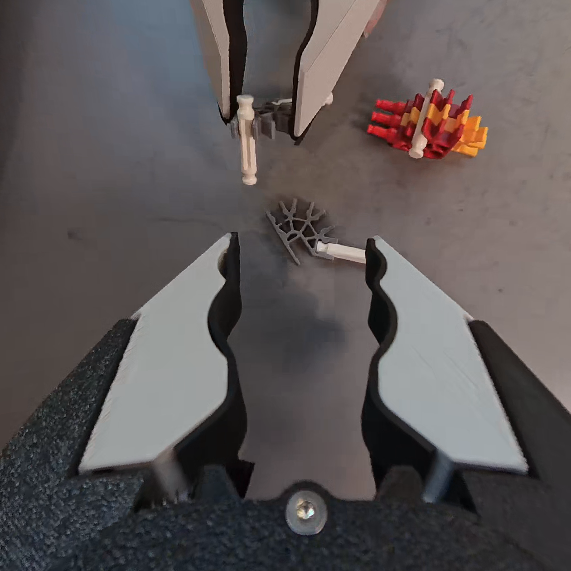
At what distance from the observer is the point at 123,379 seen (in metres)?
0.08

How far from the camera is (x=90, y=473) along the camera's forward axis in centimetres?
6.3

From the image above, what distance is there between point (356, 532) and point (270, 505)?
0.01 metres

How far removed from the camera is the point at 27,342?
176 millimetres

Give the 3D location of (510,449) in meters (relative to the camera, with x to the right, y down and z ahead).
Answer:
(0.040, 0.029, 0.062)

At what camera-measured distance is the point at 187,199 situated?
17.3 cm

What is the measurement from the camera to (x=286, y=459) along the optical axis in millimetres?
163

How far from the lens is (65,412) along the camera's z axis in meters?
0.07

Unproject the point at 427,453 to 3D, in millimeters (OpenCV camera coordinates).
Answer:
(25, 29, 63)

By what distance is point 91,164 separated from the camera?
0.18 m

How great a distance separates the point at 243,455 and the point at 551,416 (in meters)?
0.13

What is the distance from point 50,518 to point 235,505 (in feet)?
0.09

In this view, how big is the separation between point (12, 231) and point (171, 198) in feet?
0.25

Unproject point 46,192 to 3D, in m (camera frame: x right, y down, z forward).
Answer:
(-0.113, -0.044, 0.179)

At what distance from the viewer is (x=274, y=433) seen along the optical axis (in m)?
0.16

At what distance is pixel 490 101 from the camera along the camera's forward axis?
0.533 ft

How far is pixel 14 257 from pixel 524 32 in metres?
0.26

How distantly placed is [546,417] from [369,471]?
0.11 metres
